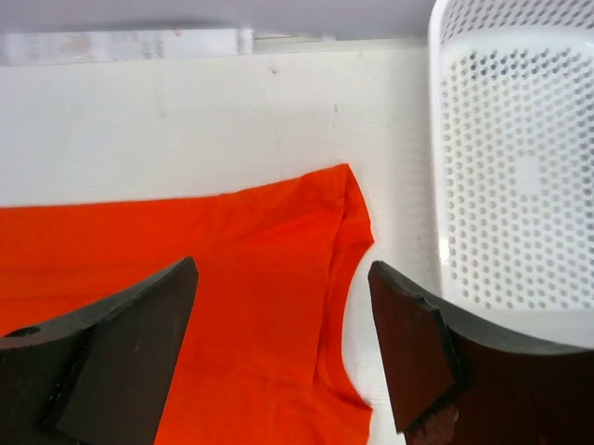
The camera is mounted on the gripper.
Input: side-to-side offset of the orange cloth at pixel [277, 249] from fingertips
Give it in centimetres.
Output: Left: 1.5 cm.
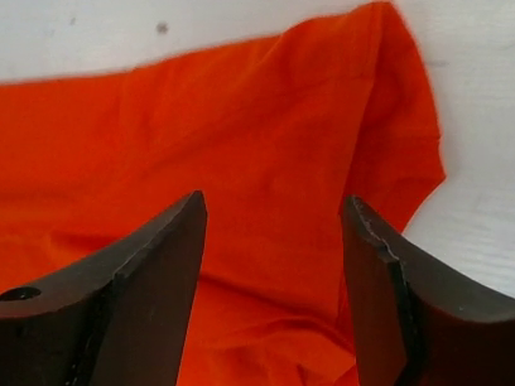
Input: side-to-side offset of the orange cloth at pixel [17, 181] from fingertips
Give it in centimetres.
Output: Left: 16.2 cm.
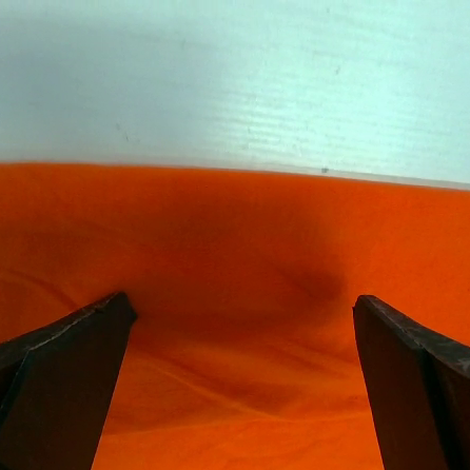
Input: side-to-side offset of the orange cloth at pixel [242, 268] from fingertips
Give it in centimetres.
Output: Right: 0.1 cm.
